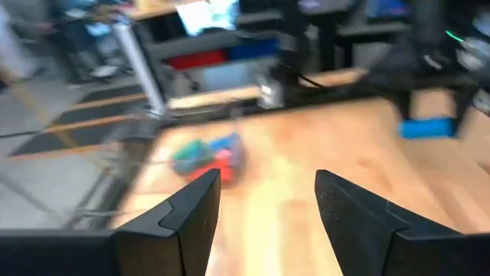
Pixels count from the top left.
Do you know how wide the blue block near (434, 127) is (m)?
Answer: Best guess: 0.028 m.
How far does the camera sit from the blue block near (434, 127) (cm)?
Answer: Around 35.2 cm.
